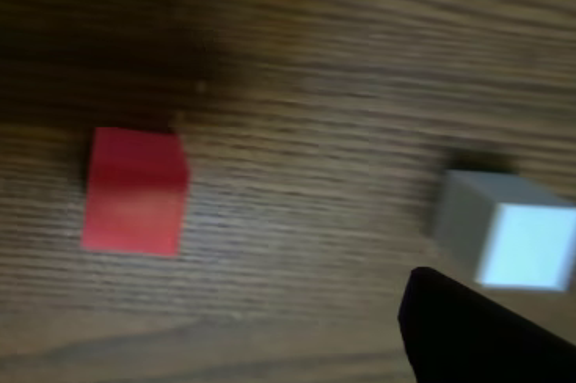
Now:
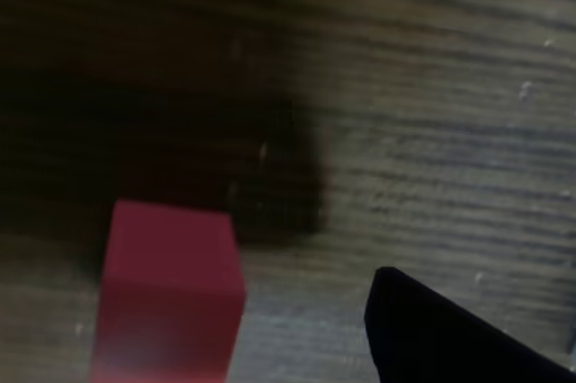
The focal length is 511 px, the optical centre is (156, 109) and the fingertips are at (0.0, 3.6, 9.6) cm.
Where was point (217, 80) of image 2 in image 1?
[166, 35]
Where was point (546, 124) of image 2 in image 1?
[394, 64]
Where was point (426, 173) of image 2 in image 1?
[316, 102]
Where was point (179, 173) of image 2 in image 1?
[140, 105]
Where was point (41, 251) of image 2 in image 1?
[40, 170]
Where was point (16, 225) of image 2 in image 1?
[21, 149]
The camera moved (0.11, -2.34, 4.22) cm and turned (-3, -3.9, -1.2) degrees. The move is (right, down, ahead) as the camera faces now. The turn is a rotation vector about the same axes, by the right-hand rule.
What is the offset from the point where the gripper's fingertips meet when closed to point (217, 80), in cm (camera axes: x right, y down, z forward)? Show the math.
Same point in image 1: (166, 35)
Lens distortion: small
Corrected for the turn = (166, 35) rotated by (3, 3.9, 1.2) degrees = (203, 8)
Disparity in y = 8 - 80 = -72 px
Pixels from centre = 8 - 109 = -101 px
Depth = (focal length × move down - pixels from centre × move ahead) / disparity = (511 × (-2.34) - (-101) × 4.22) / (-72) = (-1195.74 - (-426.22)) / (-72) = -769.52 / (-72) = 10.7 cm
Right of the camera = (x - centre x) × depth / focal length = (217 - 156) × 10.7 / 511 = 1.3 cm
Down from the camera = (y - centre y) × depth / focal length = (80 - 109) × 10.7 / 511 = -0.6 cm
Offset = (right, down, depth) - fingertips = (1.3, -0.6, 10.7) - (0.0, 3.6, 9.6) = (1.3, -4.2, 1.1) cm
Between the fingers? no
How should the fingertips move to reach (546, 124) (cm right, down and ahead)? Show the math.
Same point in image 1: (394, 64)
Lens distortion: small
Corrected for the turn = (394, 64) rotated by (3, 3.9, 1.2) degrees = (441, 40)
Disparity in x = 441 - 546 = -105 px
Pixels from centre = 441 - 156 = 285 px
Depth = (focal length × move right - pixels from centre × move ahead) / disparity = (511 × 0.11 - 285 × 4.22) / (-105) = (56.21 - 1202.7) / (-105) = -1146.49 / (-105) = 10.9 cm
Right of the camera = (x - centre x) × depth / focal length = (546 - 156) × 10.9 / 511 = 8.3 cm
Down from the camera = (y - centre y) × depth / focal length = (124 - 109) × 10.9 / 511 = 0.3 cm
Offset = (right, down, depth) - fingertips = (8.3, 0.3, 10.9) - (0.0, 3.6, 9.6) = (8.3, -3.3, 1.3) cm
Between the fingers? no
